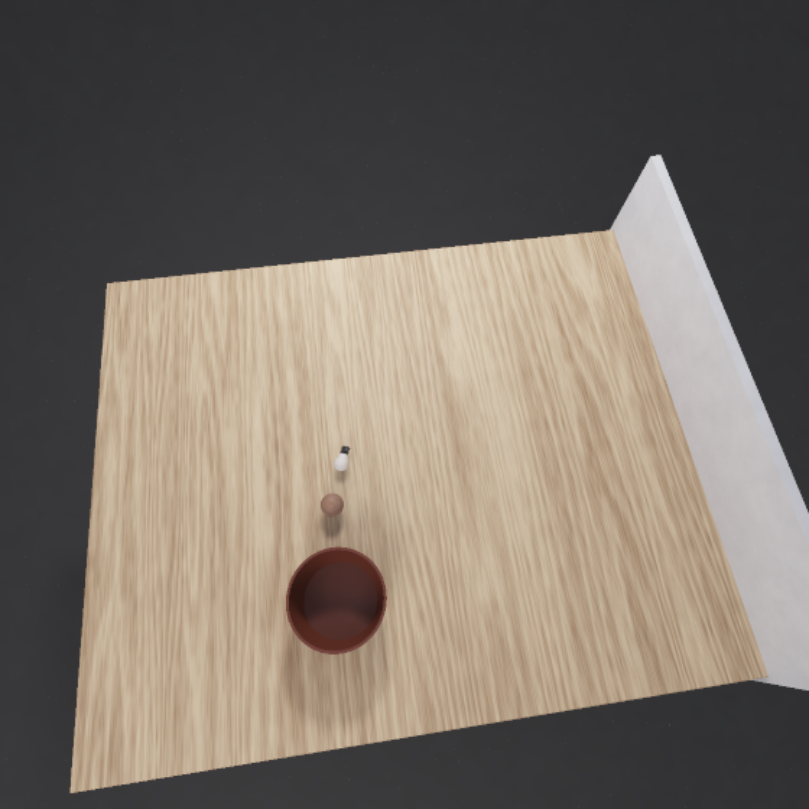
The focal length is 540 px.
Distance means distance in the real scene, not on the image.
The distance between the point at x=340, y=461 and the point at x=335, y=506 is 8.8 centimeters.
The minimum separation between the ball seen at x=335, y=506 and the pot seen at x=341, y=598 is 6.7 centimeters.
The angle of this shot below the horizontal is 68 deg.
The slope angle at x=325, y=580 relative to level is 0 deg.
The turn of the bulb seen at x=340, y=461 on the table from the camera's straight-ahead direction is 11 deg.
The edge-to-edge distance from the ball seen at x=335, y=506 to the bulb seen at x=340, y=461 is 4.6 centimeters.
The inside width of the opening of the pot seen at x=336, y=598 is 15.5 centimeters.
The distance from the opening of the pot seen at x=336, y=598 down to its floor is 7.3 centimeters.
